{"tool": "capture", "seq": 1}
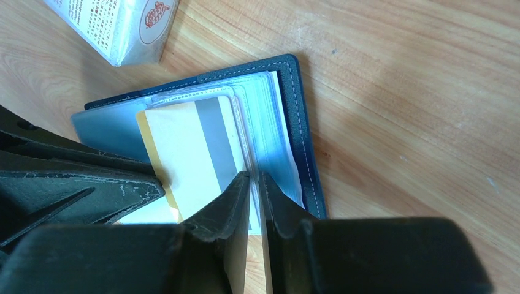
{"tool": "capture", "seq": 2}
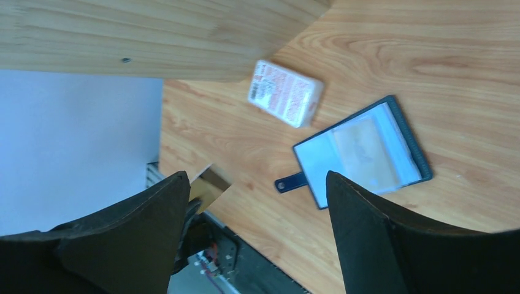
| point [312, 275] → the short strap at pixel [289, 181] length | 153 mm |
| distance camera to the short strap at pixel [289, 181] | 412 mm |
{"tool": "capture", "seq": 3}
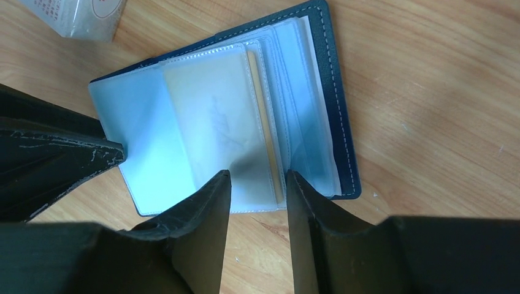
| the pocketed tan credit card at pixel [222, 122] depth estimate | 147 mm |
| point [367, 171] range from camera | 142 mm |
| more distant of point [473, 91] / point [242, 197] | Point [242, 197] |
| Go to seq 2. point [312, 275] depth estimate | 413 mm |
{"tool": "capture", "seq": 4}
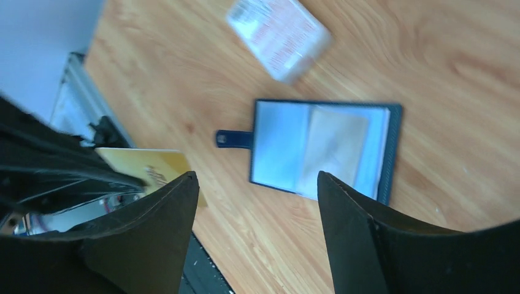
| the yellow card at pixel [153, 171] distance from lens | 177 mm |
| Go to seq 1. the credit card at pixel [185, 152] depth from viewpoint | 149 mm |
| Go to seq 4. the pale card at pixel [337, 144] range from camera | 259 mm |
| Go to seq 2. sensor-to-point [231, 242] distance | 531 mm |
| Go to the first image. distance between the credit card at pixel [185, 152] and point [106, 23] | 76 mm |
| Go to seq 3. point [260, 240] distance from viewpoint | 178 mm |
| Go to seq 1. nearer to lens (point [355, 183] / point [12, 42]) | Point [355, 183] |
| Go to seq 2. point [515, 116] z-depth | 235 mm |
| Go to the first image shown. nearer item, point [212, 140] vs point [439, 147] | Point [439, 147] |
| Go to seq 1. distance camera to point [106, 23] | 130 mm |
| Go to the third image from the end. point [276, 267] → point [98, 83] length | 556 mm |
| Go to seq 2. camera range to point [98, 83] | 607 mm |
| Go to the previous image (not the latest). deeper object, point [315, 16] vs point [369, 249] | Point [315, 16] |
